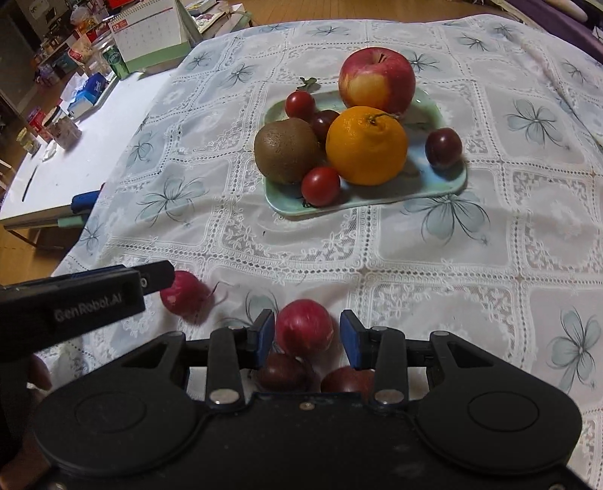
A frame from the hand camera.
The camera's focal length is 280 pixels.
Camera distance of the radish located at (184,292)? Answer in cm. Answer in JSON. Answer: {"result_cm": 19.5}
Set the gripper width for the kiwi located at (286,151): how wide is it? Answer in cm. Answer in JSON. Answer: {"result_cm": 5.8}
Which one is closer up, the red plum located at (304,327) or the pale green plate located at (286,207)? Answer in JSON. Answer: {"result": "red plum"}
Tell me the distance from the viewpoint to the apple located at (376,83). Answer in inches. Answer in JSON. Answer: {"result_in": 8.1}
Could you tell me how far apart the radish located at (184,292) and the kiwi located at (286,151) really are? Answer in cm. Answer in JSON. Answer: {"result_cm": 13.9}
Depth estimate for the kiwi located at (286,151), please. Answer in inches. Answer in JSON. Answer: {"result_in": 8.8}
